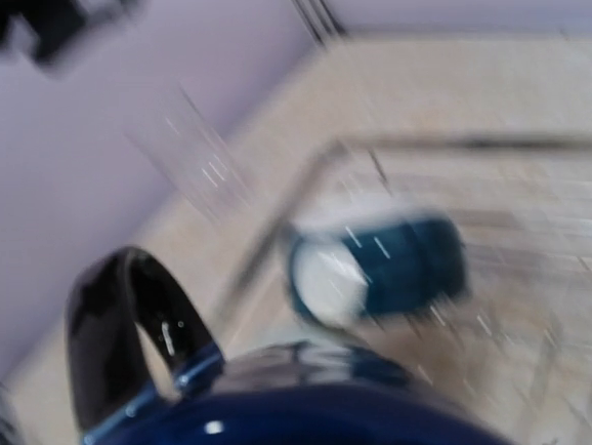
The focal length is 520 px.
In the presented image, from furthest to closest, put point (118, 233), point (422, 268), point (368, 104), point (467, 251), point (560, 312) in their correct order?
point (118, 233)
point (368, 104)
point (467, 251)
point (560, 312)
point (422, 268)

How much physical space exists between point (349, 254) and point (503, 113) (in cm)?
29.7

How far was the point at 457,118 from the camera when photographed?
0.51m

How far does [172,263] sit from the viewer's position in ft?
2.00

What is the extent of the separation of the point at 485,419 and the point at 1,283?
596 millimetres

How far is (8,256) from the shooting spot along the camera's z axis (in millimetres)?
622

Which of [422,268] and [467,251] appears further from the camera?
[467,251]

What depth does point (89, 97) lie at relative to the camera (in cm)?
64.4

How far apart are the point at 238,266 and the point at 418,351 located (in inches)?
9.28

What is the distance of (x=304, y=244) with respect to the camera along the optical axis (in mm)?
292

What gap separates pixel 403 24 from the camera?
2.398 feet

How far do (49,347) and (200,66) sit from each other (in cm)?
44.1

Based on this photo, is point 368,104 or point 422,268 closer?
point 422,268

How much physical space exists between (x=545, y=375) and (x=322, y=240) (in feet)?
0.54

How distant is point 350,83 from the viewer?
0.68 m

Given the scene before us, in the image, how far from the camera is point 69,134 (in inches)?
25.12

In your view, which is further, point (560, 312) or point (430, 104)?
point (430, 104)

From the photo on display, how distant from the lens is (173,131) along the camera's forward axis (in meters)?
0.55

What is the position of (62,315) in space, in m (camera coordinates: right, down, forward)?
(-0.324, 0.129, 0.684)

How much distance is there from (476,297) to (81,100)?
534mm

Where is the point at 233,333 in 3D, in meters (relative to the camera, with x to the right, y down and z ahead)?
(-0.058, 0.102, 0.474)

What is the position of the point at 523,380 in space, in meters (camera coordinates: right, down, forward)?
(0.143, 0.099, 0.304)

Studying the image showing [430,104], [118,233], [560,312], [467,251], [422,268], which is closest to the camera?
[422,268]
